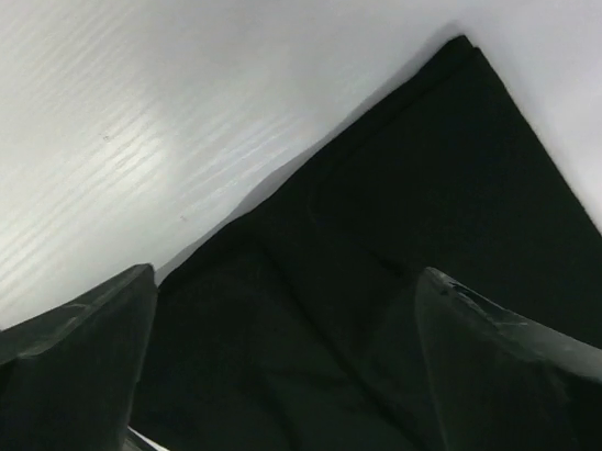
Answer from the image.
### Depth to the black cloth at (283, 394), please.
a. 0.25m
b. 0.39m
a

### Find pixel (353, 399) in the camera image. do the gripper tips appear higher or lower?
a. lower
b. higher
b

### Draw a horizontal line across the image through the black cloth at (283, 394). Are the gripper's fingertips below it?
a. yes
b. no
b

